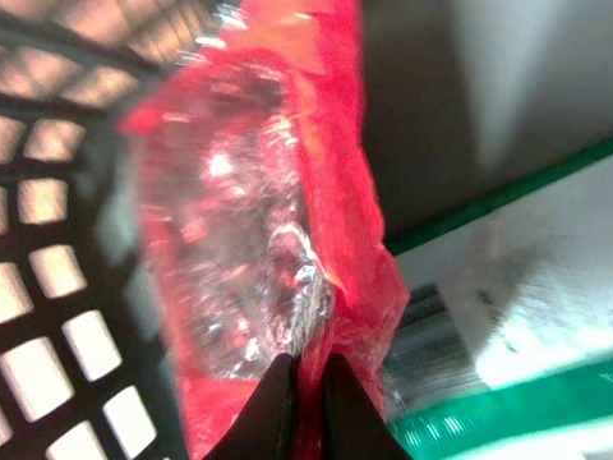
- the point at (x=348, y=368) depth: 0.085 meters
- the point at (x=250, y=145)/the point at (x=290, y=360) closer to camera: The point at (x=290, y=360)
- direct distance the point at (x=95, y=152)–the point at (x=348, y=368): 0.131 meters
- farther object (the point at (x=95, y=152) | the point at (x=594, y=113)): The point at (x=95, y=152)
